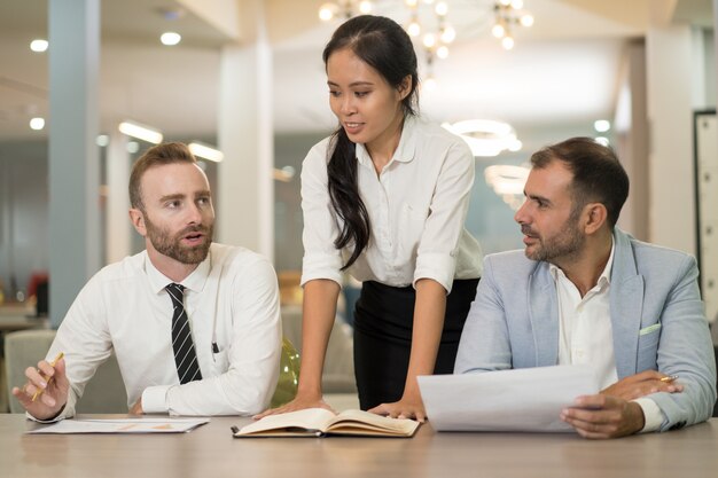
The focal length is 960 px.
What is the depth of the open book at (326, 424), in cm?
178.9
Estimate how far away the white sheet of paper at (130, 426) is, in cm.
196.4
